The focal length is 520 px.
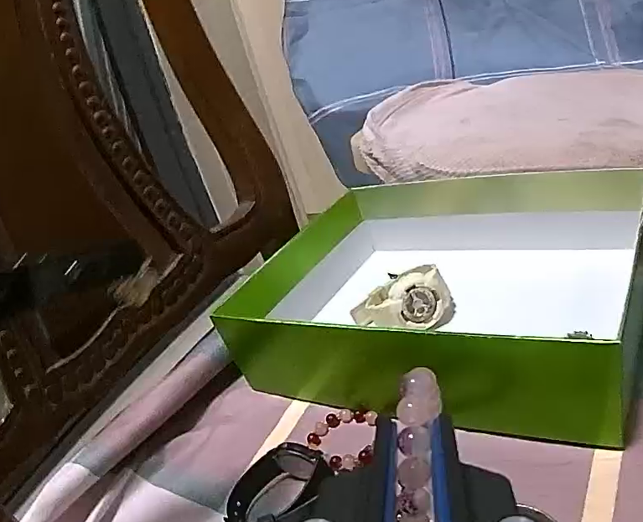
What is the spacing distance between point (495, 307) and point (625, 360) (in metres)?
0.16

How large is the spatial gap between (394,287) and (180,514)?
0.713 feet

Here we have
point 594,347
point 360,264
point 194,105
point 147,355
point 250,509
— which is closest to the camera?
point 594,347

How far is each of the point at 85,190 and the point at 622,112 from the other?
49.5 centimetres

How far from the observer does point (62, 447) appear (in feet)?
1.05

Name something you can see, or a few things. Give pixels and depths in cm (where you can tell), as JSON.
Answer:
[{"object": "pink bead bracelet", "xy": [417, 461]}, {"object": "box", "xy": [537, 380], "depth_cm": 22.5}, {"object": "red bead bracelet", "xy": [342, 427]}, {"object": "black band", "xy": [279, 494]}, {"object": "pink cushion", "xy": [535, 126], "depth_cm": 47.0}]

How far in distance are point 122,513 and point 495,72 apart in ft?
3.15

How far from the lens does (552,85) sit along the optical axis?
1.976ft

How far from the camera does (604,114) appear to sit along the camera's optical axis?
45.4 centimetres

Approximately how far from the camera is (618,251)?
35.9cm

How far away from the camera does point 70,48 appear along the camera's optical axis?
1.155 ft

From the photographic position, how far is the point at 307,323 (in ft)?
0.99

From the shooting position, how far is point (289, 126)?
58.39 inches

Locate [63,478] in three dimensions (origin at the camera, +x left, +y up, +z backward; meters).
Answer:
(0.184, -0.141, -0.301)

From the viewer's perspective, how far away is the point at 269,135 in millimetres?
1524

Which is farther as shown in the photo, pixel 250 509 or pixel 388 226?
pixel 388 226

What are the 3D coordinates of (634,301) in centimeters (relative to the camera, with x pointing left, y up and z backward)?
(-15.7, -1.9, -22.6)

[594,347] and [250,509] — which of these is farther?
[250,509]
